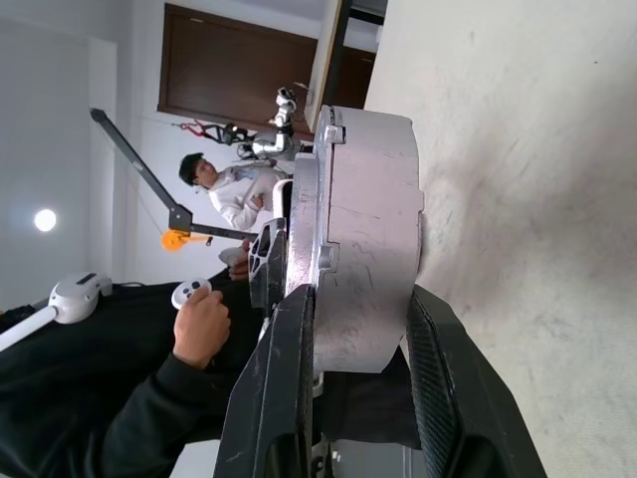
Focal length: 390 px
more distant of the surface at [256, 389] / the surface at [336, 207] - the surface at [336, 207]
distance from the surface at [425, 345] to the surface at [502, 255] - 15.2 cm
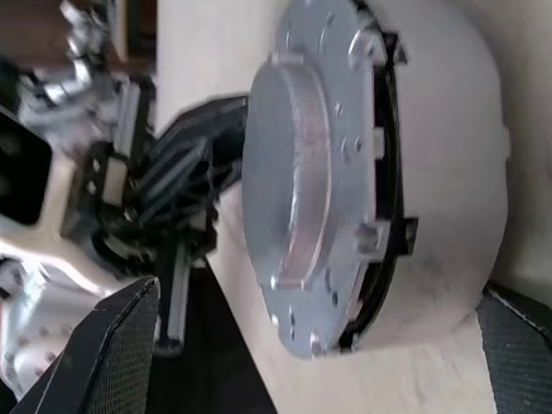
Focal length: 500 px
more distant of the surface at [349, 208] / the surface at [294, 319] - the surface at [294, 319]
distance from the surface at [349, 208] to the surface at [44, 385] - 5.4 cm
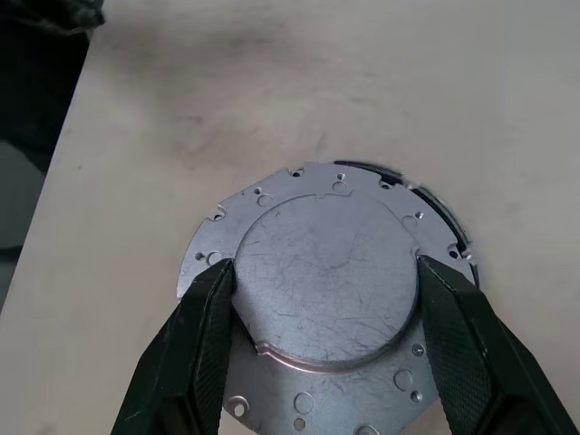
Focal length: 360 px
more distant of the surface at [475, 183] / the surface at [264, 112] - the surface at [264, 112]
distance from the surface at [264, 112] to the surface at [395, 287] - 13.1 cm
